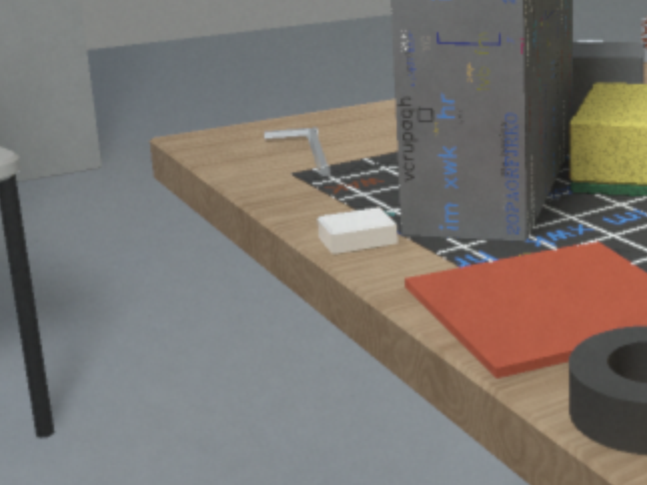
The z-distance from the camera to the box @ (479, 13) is 21 inches.
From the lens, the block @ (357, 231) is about 22 inches away.
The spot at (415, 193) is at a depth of 22 inches.
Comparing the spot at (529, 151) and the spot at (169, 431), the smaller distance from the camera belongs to the spot at (529, 151).
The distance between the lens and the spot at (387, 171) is 27 inches.
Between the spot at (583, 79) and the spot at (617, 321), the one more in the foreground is the spot at (617, 321).
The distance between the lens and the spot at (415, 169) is 22 inches.
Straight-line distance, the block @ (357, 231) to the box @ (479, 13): 5 inches.
